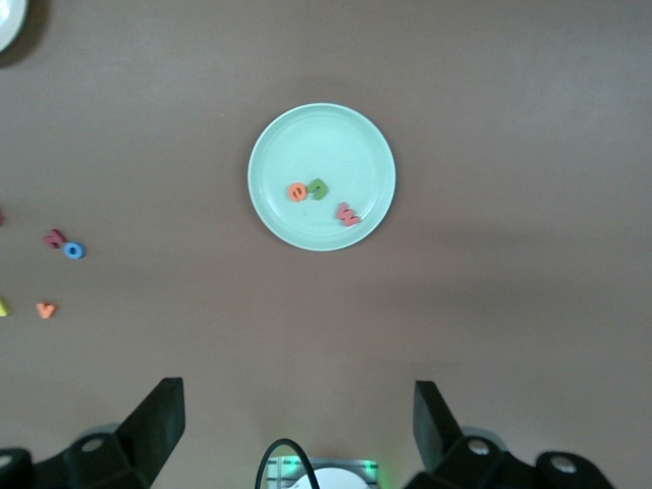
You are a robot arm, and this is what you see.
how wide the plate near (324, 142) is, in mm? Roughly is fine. 198
